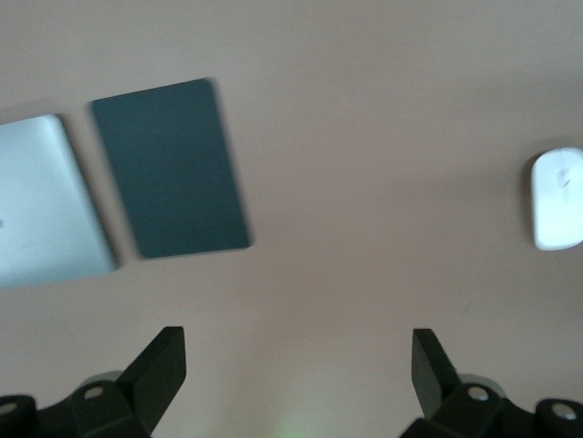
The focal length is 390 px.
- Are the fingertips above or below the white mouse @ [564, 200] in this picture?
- Below.
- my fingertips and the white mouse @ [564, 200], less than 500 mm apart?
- Yes.
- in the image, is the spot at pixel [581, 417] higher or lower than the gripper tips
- Lower.
